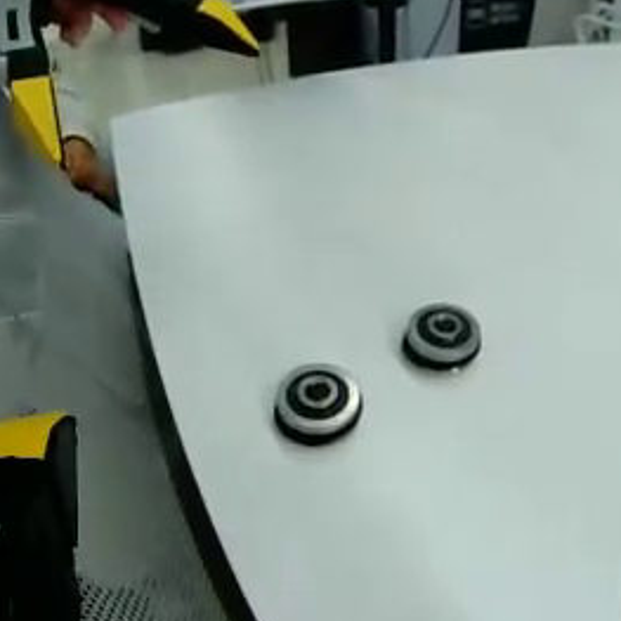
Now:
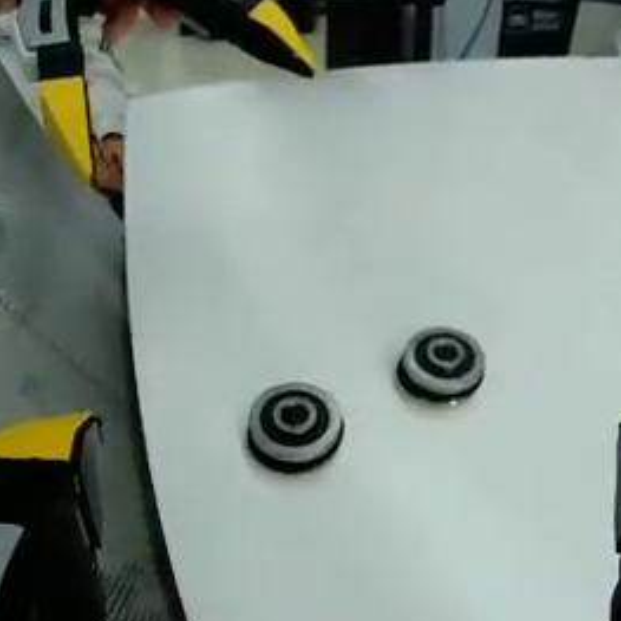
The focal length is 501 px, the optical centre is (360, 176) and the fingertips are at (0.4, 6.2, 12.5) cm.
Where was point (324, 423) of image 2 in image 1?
[344, 398]
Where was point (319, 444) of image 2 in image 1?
[340, 417]
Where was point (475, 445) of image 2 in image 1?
[480, 411]
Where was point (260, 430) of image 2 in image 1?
[287, 407]
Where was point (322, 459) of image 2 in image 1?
[344, 430]
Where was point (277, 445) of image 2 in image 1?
[303, 419]
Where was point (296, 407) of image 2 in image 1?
[319, 385]
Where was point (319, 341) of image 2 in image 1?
[326, 322]
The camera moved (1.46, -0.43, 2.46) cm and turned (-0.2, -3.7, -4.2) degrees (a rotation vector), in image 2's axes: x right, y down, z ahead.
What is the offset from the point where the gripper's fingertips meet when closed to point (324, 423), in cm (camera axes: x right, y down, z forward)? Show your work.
In image 1: (344, 398)
Lens distortion: large, but it mostly cancels out here
With the camera's turn undone = (344, 398) rotated by (0.2, 3.7, 4.2) degrees = (360, 395)
Disparity in x = 360 - 324 = 36 px
Pixels from centre = 360 - 360 = 0 px
Depth = (focal length * move right - pixels from centre * move ahead) / disparity = (501 * 1.46 - 0 * 2.46) / 36 = (731.46 - 0) / 36 = 731.46 / 36 = 20.3 cm
Right of the camera ≈ -1.6 cm
Down from the camera ≈ 11.0 cm
From the fingertips = (right, down, depth) - fingertips = (-1.6, 11.0, 20.3) - (0.4, 6.2, 12.5) = (-2.0, 4.8, 7.8) cm
Between the fingers? no
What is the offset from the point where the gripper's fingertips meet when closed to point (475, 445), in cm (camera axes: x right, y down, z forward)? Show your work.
In image 1: (480, 411)
Lens distortion: too large to triangulate
Estimated depth ≈ 21.0 cm
Right of the camera ≈ 5.5 cm
Down from the camera ≈ 12.8 cm
From the fingertips = (right, down, depth) - fingertips = (5.5, 12.8, 21.0) - (0.4, 6.2, 12.5) = (5.1, 6.6, 8.5) cm
Between the fingers? no
